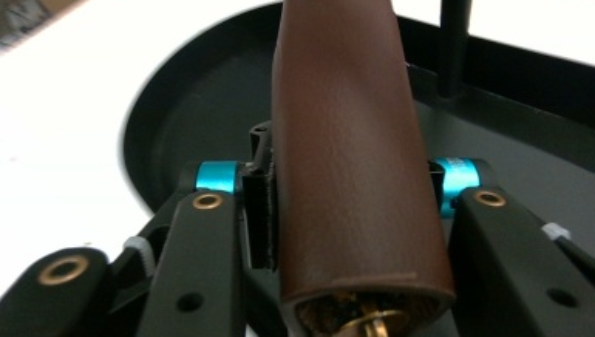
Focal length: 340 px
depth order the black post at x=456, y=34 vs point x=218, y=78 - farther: point x=218, y=78
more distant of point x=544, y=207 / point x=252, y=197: point x=544, y=207
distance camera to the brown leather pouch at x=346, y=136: 65 mm
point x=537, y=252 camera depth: 60 mm
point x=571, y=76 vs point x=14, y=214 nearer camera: point x=571, y=76
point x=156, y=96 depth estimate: 211 mm
